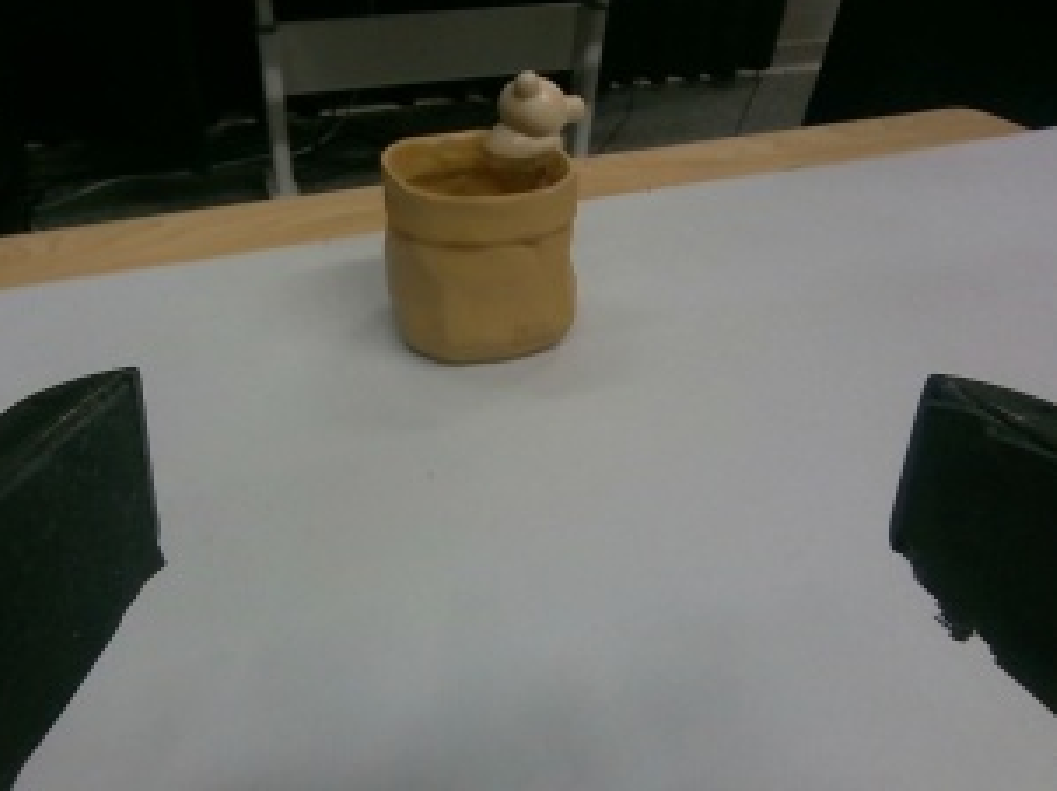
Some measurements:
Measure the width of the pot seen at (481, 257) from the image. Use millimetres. 74 millimetres or so.
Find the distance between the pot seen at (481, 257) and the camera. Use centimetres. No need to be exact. About 29 centimetres.
